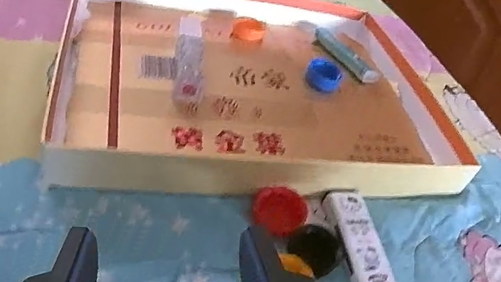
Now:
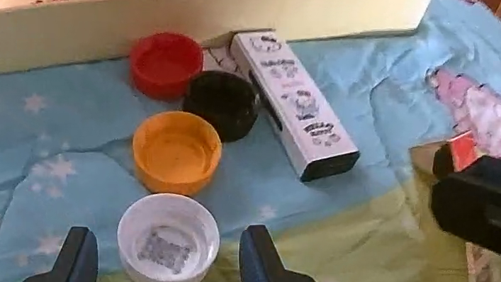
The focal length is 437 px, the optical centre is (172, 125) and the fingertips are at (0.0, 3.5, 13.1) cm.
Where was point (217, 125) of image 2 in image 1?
[310, 264]
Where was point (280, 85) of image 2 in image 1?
[356, 241]
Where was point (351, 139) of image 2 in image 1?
out of view
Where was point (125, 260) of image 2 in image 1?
out of view
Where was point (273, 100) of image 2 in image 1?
[350, 252]
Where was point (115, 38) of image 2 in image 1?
[243, 184]
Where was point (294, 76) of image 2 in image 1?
[366, 234]
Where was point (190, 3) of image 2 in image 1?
[306, 170]
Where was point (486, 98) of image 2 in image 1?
out of view
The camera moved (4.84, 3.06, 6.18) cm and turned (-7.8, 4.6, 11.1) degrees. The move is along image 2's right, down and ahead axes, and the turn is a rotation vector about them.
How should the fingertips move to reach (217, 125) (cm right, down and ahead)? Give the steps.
Match in image 1: (310, 264)
Lens distortion: too large to triangulate
Depth by eye ≈ 16.2 cm
Right of the camera = (x - centre x) * depth / focal length = (217 - 172) * 16.2 / 437 = 1.7 cm
Down from the camera = (y - centre y) * depth / focal length = (125 - 125) * 16.2 / 437 = 0.0 cm
Offset = (right, down, depth) - fingertips = (1.7, 0.0, 16.2) - (0.0, 3.5, 13.1) = (1.7, -3.5, 3.1) cm
Between the fingers? no
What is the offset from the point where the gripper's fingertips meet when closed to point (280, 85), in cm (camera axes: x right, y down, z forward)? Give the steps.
Match in image 1: (356, 241)
Lens distortion: too large to triangulate
Depth by eye ≈ 17.5 cm
Right of the camera ≈ 4.5 cm
Down from the camera ≈ -1.7 cm
Offset = (right, down, depth) - fingertips = (4.5, -1.7, 17.5) - (0.0, 3.5, 13.1) = (4.5, -5.2, 4.4) cm
Between the fingers? no
